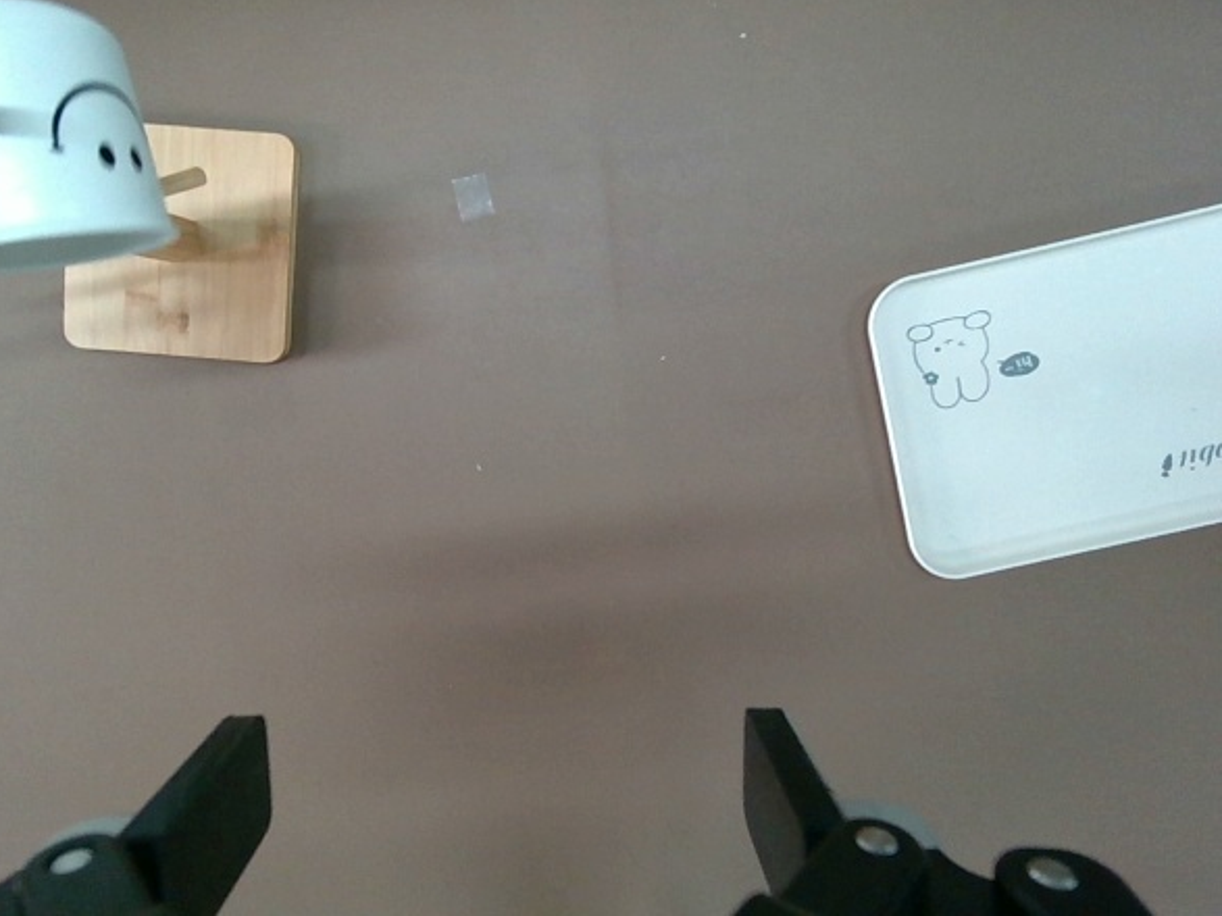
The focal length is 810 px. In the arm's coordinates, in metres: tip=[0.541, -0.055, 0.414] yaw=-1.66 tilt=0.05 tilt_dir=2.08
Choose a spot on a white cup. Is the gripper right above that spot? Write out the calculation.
White cup: at (21, 136)
Spot straight below the gripper: (571, 444)
Offset right in the picture ≈ -0.197 m
Offset up in the picture ≈ 0.158 m
Picture right, in the arm's axes = (cos(yaw), sin(yaw)) = (cos(-1.66), sin(-1.66)) = (-0.089, -0.996)
Picture up, in the arm's axes = (-sin(yaw), cos(yaw)) = (0.996, -0.089)
Move = offset right * picture right + offset up * picture up = -0.197 * (-0.089, -0.996) + 0.158 * (0.996, -0.089) = (0.175, 0.182) m
New position = tip + move = (0.541, -0.055) + (0.175, 0.182) = (0.716, 0.127) m
Length of the move = sqrt(0.175^2 + 0.182^2) = 0.252 m
Lined up (within 0.02 m)? 0.252 >= 0.02, so no
